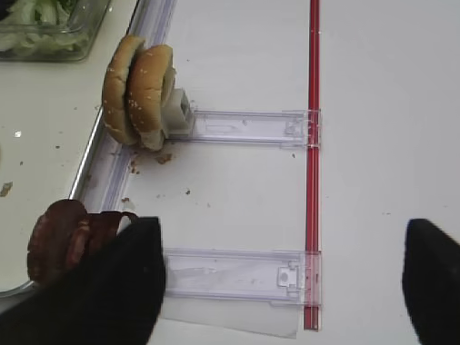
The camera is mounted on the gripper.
<question>Break down the path from the hand to the red strip @ [311, 311] into its three gripper-frame parts. [millimetres]</question>
<answer>right: 20 mm; down: 161 mm; forward: 146 mm</answer>
